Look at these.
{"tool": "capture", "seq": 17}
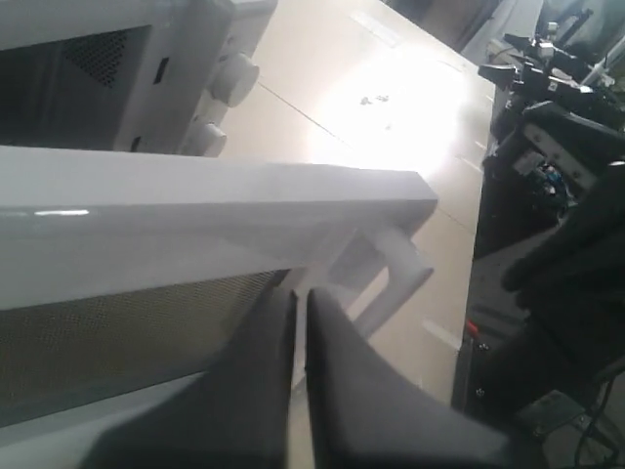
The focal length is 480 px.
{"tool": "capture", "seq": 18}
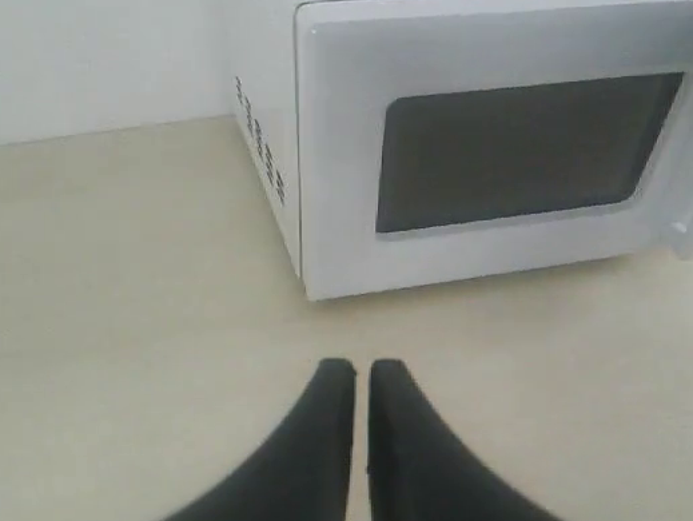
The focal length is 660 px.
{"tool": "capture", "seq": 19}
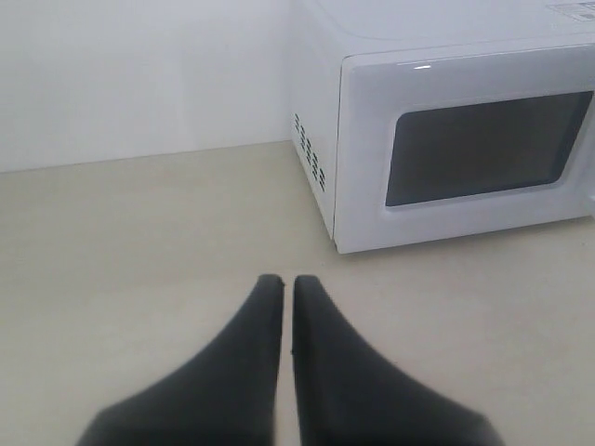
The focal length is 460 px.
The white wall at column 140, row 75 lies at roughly 27 in from the camera.
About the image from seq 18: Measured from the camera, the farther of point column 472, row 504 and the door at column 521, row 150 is the door at column 521, row 150.
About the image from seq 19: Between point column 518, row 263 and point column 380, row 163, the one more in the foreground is point column 380, row 163.
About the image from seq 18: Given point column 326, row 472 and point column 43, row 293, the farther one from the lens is point column 43, row 293.
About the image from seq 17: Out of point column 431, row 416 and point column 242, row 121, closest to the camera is point column 431, row 416.
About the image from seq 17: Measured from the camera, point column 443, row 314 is 25 in away.
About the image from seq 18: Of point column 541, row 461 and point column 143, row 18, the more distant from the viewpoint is point column 143, row 18.
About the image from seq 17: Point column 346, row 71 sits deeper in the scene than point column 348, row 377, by 41 in.
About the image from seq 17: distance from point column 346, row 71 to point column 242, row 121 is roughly 18 in
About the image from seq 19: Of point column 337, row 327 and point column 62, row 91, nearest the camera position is point column 337, row 327.
